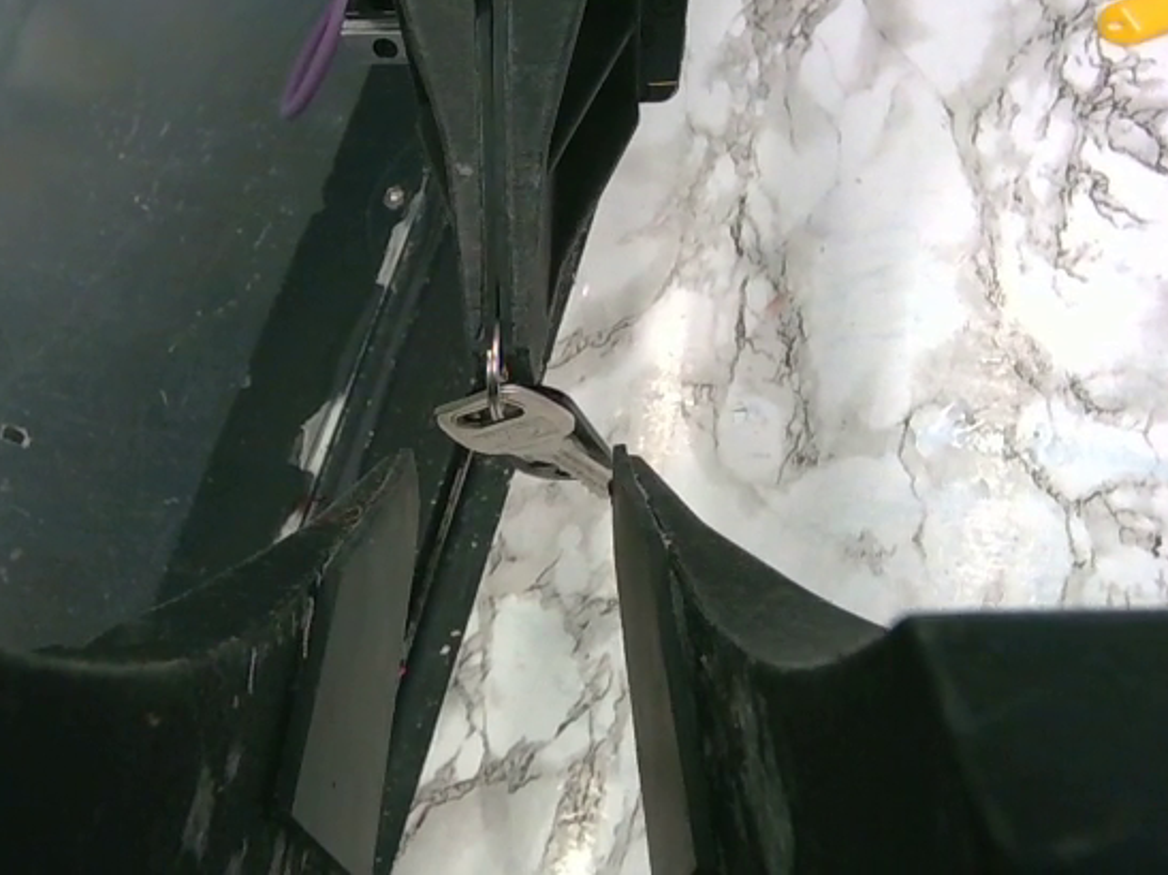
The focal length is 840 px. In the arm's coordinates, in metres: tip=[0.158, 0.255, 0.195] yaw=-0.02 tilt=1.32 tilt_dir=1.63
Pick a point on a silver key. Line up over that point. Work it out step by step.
Silver key: at (539, 432)
Spot straight below the gripper: (674, 621)
Error right in the image ~ 0.003 m
Error up in the image ~ 0.012 m
Image right, in the arm's axes = (cos(yaw), sin(yaw)) = (cos(-0.02), sin(-0.02)) = (1.000, -0.020)
Image up, in the arm's axes = (-sin(yaw), cos(yaw)) = (0.020, 1.000)
Move = error right * image right + error up * image up = 0.003 * (1.000, -0.020) + 0.012 * (0.020, 1.000) = (0.003, 0.012) m
Goal = tip + move = (0.158, 0.255) + (0.003, 0.012) = (0.161, 0.267) m
Length of the move = sqrt(0.003**2 + 0.012**2) = 0.012 m
Lined up before the move (within 0.02 m)? 0.012 < 0.02, so yes
